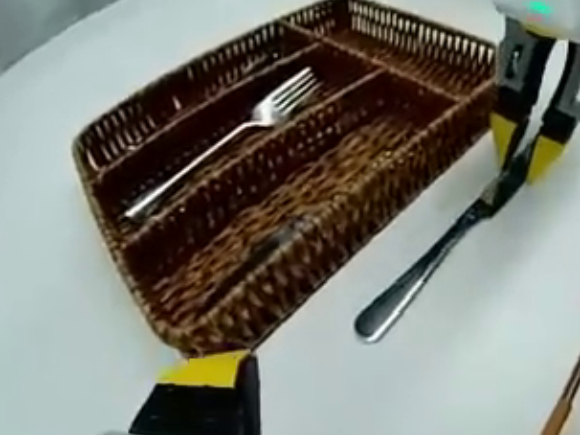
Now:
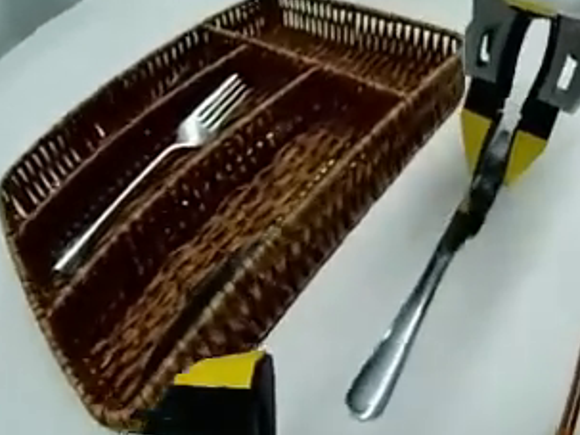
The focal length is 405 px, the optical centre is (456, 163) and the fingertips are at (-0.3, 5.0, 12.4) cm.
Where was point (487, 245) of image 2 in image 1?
[512, 231]
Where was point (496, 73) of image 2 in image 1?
[522, 84]
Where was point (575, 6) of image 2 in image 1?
[575, 32]
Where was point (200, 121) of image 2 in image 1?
[273, 105]
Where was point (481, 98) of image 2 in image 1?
[508, 104]
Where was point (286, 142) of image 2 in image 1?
[351, 131]
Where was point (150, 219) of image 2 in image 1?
[227, 180]
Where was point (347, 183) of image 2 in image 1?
[404, 168]
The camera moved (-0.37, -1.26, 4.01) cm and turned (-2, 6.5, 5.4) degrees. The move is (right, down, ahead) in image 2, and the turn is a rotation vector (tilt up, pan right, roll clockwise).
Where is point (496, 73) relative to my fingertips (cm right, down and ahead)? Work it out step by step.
In image 1: (522, 84)
Lens distortion: too large to triangulate
Depth ~ 23.7 cm
Right of the camera = (x - centre x) * depth / focal length = (496 - 456) * 23.7 / 405 = 2.3 cm
Down from the camera = (y - centre y) * depth / focal length = (73 - 163) * 23.7 / 405 = -5.3 cm
Offset = (right, down, depth) - fingertips = (2.3, -5.3, 23.7) - (-0.3, 5.0, 12.4) = (2.6, -10.3, 11.3) cm
Between the fingers? no
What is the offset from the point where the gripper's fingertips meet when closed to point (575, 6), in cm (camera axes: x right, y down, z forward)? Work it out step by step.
In image 1: (575, 32)
Lens distortion: too large to triangulate
Depth ~ 14.6 cm
Right of the camera ~ 4.6 cm
Down from the camera ~ -6.2 cm
Offset = (right, down, depth) - fingertips = (4.6, -6.2, 14.6) - (-0.3, 5.0, 12.4) = (4.9, -11.2, 2.2) cm
Between the fingers? no
